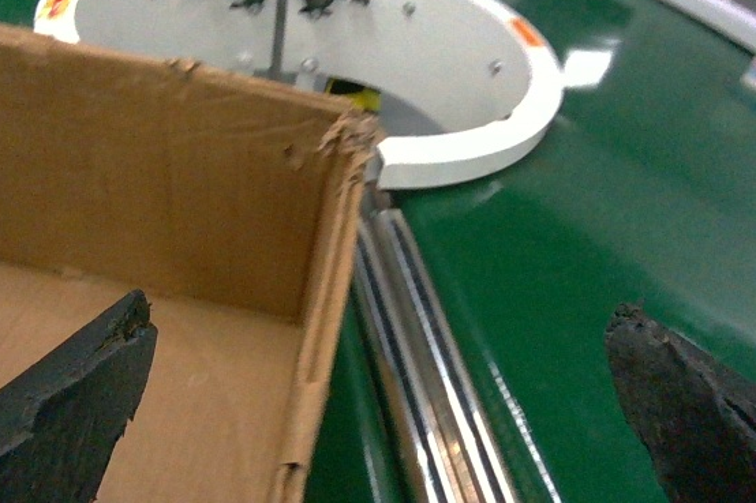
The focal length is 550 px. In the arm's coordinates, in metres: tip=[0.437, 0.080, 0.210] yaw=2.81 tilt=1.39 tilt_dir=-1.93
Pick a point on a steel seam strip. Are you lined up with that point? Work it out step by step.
Steel seam strip: pixel (429, 367)
Going straight down, the gripper lands: below the picture
Offset right in the picture ≈ 0.103 m
Offset up in the picture ≈ 0.153 m
Picture right, in the arm's axes = (cos(yaw), sin(yaw)) = (cos(2.81), sin(2.81)) = (-0.946, 0.326)
Picture up, in the arm's axes = (-sin(yaw), cos(yaw)) = (-0.326, -0.946)
Move = offset right × picture right + offset up × picture up = 0.103 × (-0.946, 0.326) + 0.153 × (-0.326, -0.946) = (-0.147, -0.111) m
Goal = tip + move = (0.437, 0.080) + (-0.147, -0.111) = (0.290, -0.031) m
Length of the move = √((-0.147)² + (-0.111)²) = 0.184 m
Lined up (within 0.02 m)? 0.184 ≥ 0.02, so no
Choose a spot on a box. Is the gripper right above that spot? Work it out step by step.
Box: pixel (89, 162)
Going straight down, the gripper lands: below the picture
Offset right in the picture ≈ -0.131 m
Offset up in the picture ≈ 0.180 m
Picture right, in the arm's axes = (cos(yaw), sin(yaw)) = (cos(2.81), sin(2.81)) = (-0.946, 0.326)
Picture up, in the arm's axes = (-sin(yaw), cos(yaw)) = (-0.326, -0.946)
Move = offset right × picture right + offset up × picture up = -0.131 × (-0.946, 0.326) + 0.180 × (-0.326, -0.946) = (0.065, -0.213) m
Goal = tip + move = (0.437, 0.080) + (0.065, -0.213) = (0.502, -0.133) m
Length of the move = √(0.065² + (-0.213)²) = 0.223 m
Lined up (within 0.02 m)? 0.223 ≥ 0.02, so no
